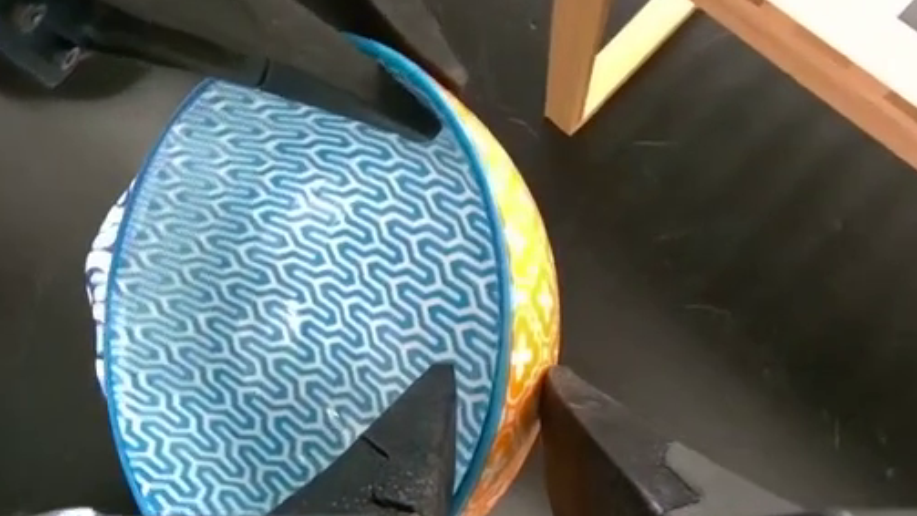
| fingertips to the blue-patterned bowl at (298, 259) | Left: 49 millimeters; up: 13 millimeters; forward: 42 millimeters |
